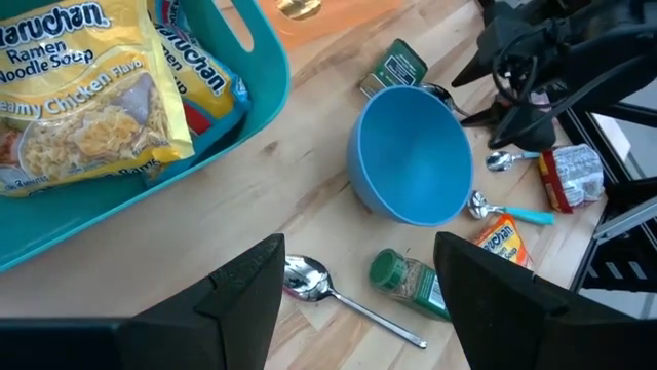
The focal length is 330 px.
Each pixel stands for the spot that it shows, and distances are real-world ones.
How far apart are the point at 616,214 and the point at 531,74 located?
453 millimetres

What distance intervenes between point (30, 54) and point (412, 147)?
35.6 cm

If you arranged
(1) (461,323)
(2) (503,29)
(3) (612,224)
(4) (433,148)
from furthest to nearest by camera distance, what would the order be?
(3) (612,224)
(4) (433,148)
(2) (503,29)
(1) (461,323)

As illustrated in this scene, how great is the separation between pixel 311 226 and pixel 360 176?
7.8 cm

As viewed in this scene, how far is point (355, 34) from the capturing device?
0.431 meters

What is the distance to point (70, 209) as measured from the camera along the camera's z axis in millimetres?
260

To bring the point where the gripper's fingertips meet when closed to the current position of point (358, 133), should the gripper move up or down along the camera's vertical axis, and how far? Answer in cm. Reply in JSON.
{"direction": "up", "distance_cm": 7.0}

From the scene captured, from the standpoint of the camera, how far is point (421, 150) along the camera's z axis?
408 millimetres

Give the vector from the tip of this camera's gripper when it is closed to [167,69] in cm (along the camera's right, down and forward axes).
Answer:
(-12.7, -10.4, 12.7)

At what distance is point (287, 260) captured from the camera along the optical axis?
0.326 meters

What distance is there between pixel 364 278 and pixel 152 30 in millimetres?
296

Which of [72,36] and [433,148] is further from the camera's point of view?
[433,148]

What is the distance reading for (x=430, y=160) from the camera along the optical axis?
1.326ft

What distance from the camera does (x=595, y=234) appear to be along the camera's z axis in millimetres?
578

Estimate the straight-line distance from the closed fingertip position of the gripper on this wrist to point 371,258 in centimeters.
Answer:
27.1

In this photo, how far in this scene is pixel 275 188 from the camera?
13.39 inches

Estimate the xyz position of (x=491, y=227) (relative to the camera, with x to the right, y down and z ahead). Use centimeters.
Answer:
(21.0, 5.2, 43.6)

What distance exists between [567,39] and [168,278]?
0.438m

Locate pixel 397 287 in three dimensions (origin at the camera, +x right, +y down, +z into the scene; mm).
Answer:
(68, 101, 338)

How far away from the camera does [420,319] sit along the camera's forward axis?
0.383 m

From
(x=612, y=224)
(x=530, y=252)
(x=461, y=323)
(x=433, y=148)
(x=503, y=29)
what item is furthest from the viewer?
(x=612, y=224)

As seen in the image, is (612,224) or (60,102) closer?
(60,102)

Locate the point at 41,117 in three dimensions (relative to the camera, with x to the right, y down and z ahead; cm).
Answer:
(-19.3, -4.7, 21.9)

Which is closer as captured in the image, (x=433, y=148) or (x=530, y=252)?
(x=433, y=148)

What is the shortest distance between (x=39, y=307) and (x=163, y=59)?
0.203m

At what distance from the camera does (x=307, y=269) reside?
1.072ft

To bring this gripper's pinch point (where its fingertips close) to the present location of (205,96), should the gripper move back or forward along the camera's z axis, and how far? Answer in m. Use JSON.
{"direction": "forward", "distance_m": 0.158}
